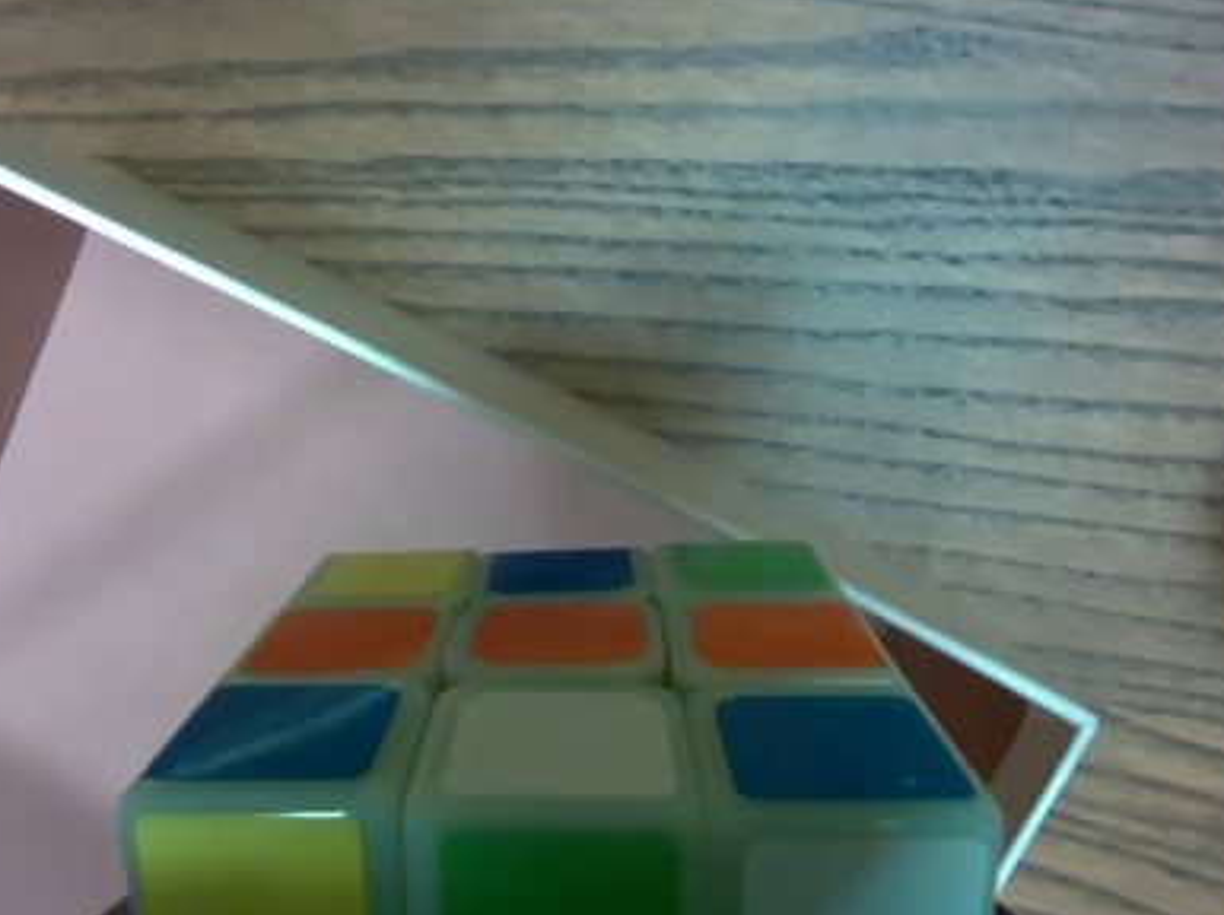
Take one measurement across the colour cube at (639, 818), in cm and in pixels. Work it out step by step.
True size ≈ 5.4 cm
Edge pixels: (126, 833), (993, 809)
Apparent size = sqrt((993 - 126)^2 + (833 - 809)^2) = 867 px
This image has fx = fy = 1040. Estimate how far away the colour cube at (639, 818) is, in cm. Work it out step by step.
Depth = focal length * true size / apparent size = 1040 * 5.4 / 867 = 6.5 cm
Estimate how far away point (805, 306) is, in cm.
20.1
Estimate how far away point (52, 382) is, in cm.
22.6
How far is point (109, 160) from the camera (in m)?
0.22
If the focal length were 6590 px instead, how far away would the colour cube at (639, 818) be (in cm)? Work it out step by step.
Depth = focal length * true size / apparent size = 6590 * 5.4 / 867 = 41.0 cm
